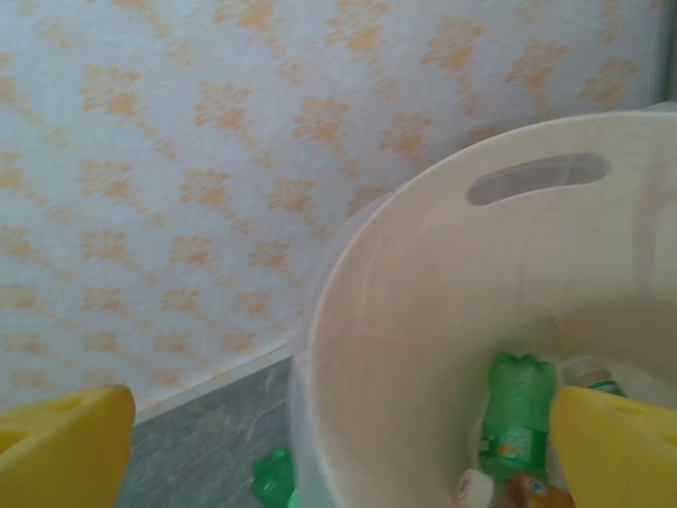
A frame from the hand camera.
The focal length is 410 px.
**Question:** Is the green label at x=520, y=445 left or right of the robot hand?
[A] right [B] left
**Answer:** A

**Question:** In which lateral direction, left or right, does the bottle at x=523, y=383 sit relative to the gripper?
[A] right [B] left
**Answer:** A

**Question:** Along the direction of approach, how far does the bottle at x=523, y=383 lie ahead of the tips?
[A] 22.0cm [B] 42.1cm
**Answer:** A

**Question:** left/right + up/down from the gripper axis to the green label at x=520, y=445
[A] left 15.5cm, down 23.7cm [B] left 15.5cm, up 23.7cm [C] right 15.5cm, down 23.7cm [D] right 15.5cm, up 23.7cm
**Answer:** C

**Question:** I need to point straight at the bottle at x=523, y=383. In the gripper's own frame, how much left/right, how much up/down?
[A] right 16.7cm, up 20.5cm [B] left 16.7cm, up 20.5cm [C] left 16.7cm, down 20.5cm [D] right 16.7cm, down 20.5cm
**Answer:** D

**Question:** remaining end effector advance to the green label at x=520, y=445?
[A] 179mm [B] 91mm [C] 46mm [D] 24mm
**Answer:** A

